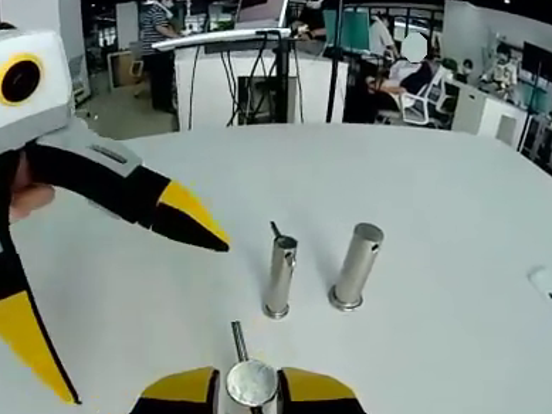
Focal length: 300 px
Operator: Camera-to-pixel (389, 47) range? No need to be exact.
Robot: Around 3.3 m.
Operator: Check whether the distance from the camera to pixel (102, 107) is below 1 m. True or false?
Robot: False.
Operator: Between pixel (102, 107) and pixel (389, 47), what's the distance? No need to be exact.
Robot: Around 3.9 m.
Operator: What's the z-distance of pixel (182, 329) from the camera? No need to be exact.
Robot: Around 0.2 m.
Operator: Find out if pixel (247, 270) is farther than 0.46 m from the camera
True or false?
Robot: False.
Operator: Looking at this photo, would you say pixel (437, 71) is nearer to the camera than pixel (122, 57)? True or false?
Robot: True.
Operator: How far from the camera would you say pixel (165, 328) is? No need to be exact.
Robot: Around 0.2 m.
